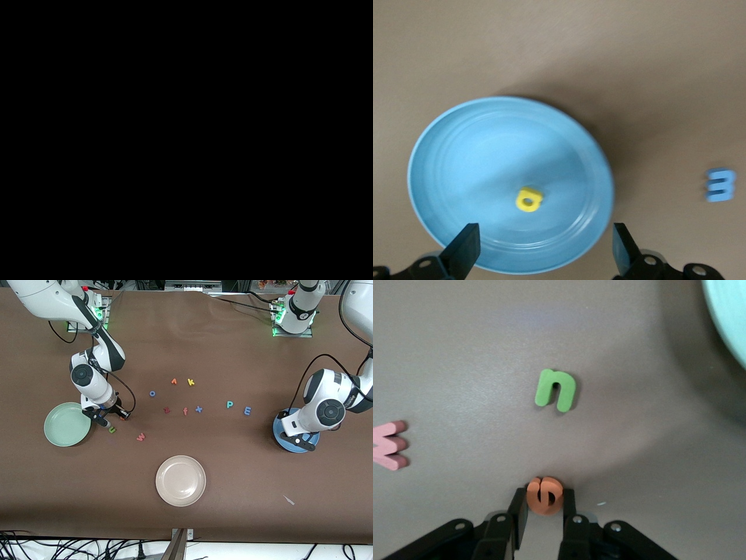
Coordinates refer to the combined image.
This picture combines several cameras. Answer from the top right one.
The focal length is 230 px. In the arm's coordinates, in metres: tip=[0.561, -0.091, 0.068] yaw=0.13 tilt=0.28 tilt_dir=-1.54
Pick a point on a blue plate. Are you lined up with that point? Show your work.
Blue plate: at (489, 152)
Spot straight below the gripper: (553, 178)
Error right in the picture ≈ -0.063 m
Error up in the picture ≈ 0.029 m
Picture right, in the arm's axes = (cos(yaw), sin(yaw)) = (cos(0.13), sin(0.13)) = (0.992, 0.130)
Picture up, in the arm's axes = (-sin(yaw), cos(yaw)) = (-0.130, 0.992)
Move = error right × picture right + error up × picture up = -0.063 × (0.992, 0.130) + 0.029 × (-0.130, 0.992) = (-0.066, 0.021) m
Target = tip + move = (0.561, -0.091) + (-0.066, 0.021) = (0.495, -0.070) m
Length of the move = √((-0.066)² + 0.021²) = 0.069 m
Lined up (within 0.02 m)? 0.069 ≥ 0.02, so no
